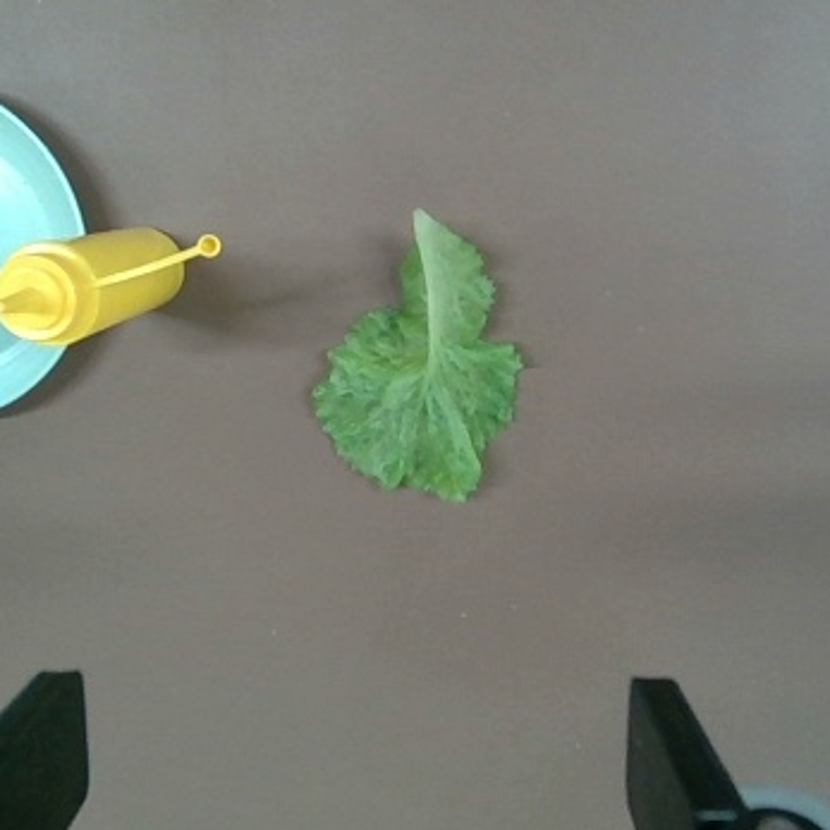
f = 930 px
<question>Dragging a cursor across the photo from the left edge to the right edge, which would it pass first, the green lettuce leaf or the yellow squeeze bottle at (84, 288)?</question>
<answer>the yellow squeeze bottle</answer>
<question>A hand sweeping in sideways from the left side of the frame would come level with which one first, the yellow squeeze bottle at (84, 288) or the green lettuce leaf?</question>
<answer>the yellow squeeze bottle</answer>
